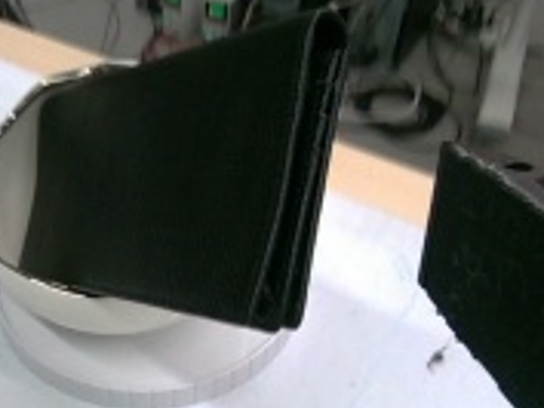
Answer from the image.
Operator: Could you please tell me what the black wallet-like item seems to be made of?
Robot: It seems to be made of leather or a leather-like material.
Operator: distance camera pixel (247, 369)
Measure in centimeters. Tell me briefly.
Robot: About 32.1 cm from the camera.
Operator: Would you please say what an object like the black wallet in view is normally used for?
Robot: A wallet is normally used for carrying money and cards.
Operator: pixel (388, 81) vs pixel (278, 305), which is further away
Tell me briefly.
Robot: My answer is pixel (388, 81).
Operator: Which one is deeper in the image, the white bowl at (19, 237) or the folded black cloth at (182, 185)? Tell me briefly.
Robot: the white bowl
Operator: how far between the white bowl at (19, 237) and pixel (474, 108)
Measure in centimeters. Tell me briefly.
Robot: Straight line: 152.4 cm.
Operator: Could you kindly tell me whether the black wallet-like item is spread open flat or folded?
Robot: Folded
